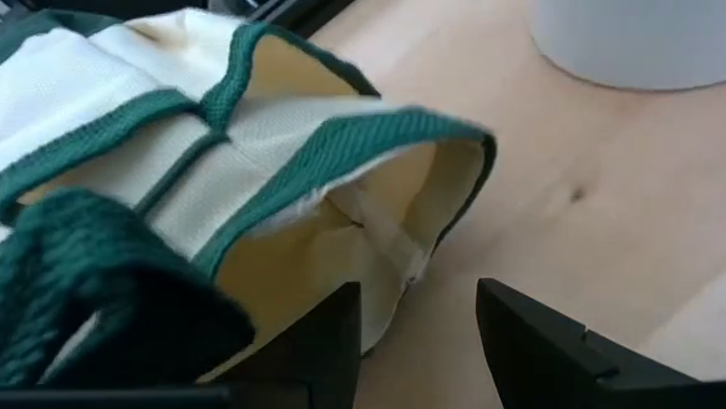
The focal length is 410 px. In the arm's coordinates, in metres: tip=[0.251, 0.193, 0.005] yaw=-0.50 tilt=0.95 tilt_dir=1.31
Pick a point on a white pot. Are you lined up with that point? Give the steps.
White pot: pixel (650, 43)
Where the gripper would land if lowered straight down: (425, 309)
Error right in the image ≈ 0.076 m
Error up in the image ≈ 0.063 m
Image right, in the arm's axes = (cos(yaw), sin(yaw)) = (cos(-0.50), sin(-0.50)) = (0.878, -0.479)
Image up, in the arm's axes = (-sin(yaw), cos(yaw)) = (0.479, 0.878)
Move = error right × image right + error up × image up = 0.076 × (0.878, -0.479) + 0.063 × (0.479, 0.878) = (0.097, 0.019) m
Goal = tip + move = (0.251, 0.193) + (0.097, 0.019) = (0.348, 0.212) m
Distance to move = √(0.097² + 0.019²) = 0.099 m
Lined up (within 0.02 m)? 0.099 ≥ 0.02, so no
